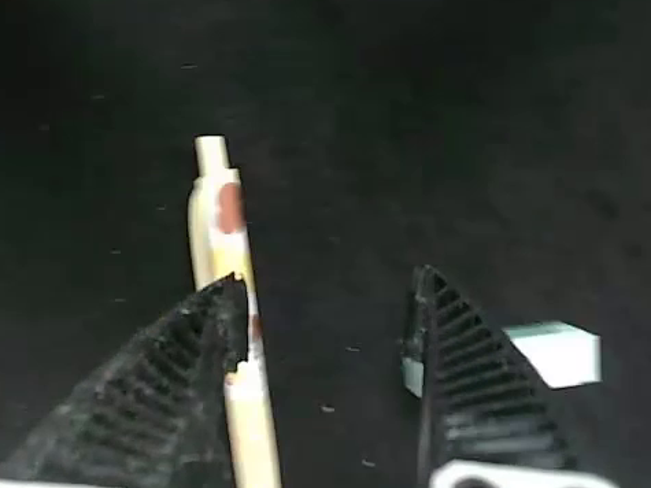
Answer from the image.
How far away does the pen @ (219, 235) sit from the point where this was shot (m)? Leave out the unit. 0.188
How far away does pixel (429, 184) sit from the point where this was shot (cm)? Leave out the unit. 21.3
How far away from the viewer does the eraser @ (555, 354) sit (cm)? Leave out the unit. 21.3
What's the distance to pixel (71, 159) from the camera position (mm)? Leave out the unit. 185
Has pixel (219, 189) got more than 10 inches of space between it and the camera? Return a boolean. false
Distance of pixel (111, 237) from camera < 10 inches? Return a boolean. true
